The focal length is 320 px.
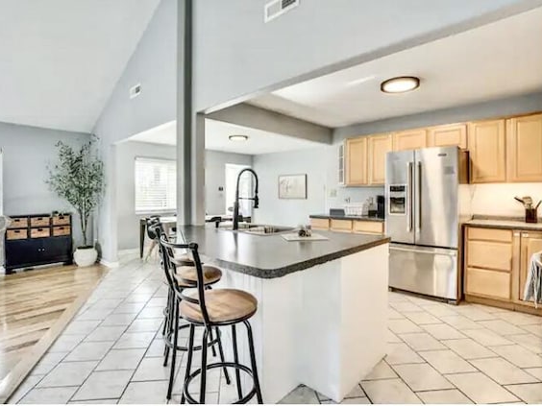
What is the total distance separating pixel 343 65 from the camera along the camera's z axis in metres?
2.13

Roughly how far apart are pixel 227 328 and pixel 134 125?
3641 millimetres

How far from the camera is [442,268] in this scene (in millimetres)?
3770

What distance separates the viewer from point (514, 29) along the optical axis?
2326mm

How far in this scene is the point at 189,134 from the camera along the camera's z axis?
3.46 metres

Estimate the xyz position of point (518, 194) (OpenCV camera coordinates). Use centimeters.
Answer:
(302, -11, 395)

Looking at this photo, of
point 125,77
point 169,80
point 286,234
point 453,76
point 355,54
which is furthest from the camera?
point 125,77

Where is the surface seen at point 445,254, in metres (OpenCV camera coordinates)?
(2.03, 0.60, 3.76)

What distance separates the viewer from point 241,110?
401cm

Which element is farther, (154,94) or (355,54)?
(154,94)

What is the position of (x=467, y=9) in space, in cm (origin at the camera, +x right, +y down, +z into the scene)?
(95, -94, 156)

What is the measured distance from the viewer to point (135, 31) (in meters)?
4.39

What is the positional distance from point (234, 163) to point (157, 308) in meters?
4.86

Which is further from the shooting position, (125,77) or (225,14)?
(125,77)

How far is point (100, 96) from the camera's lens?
525 centimetres

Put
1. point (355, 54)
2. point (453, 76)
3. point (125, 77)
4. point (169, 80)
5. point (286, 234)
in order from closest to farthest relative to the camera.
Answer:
point (355, 54)
point (286, 234)
point (453, 76)
point (169, 80)
point (125, 77)

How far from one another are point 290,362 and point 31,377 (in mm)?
1763

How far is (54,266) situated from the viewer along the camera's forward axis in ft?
18.0

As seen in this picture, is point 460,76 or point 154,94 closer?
point 460,76

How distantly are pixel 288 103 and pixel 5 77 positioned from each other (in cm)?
392

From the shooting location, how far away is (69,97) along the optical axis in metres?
5.02

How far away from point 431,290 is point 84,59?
5515 millimetres

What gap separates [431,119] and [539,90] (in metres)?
1.17
